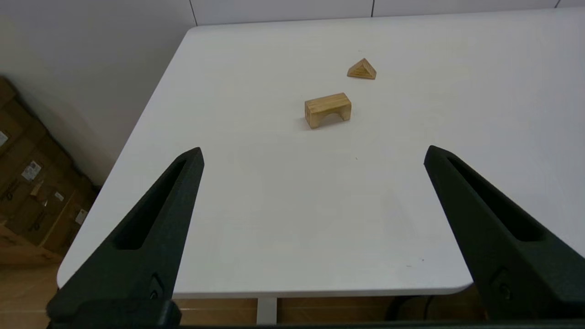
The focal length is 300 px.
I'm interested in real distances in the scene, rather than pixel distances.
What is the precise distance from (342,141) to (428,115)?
14.0 cm

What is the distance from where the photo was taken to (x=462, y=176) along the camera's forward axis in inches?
4.14

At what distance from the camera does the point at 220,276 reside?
28.7cm

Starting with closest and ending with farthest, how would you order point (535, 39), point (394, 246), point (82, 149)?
point (394, 246), point (535, 39), point (82, 149)

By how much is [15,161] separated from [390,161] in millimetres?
1105

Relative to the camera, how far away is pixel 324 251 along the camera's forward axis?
0.300 m

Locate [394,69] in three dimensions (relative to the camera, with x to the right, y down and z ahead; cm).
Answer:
(17.2, -17.5, 51.9)

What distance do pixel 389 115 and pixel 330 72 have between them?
145mm

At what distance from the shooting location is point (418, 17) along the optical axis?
2.148 feet

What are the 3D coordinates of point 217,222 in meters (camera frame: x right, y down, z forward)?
(-0.088, 0.060, 0.327)

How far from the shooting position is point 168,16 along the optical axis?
662 millimetres

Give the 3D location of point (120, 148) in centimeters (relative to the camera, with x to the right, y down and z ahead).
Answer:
(-61.0, -6.8, 101.5)

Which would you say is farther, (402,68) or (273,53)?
(273,53)

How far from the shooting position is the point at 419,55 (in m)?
0.546

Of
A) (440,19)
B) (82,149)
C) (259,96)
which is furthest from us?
(82,149)

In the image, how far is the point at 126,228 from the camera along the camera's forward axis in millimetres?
82

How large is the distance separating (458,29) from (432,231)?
50.1 cm

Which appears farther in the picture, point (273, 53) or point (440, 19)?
point (440, 19)

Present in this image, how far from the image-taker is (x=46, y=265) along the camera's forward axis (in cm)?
110.8

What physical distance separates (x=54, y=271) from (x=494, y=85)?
1473 millimetres

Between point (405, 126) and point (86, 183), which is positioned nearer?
point (405, 126)

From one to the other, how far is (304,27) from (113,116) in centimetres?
64.8

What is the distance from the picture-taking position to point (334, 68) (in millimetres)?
528
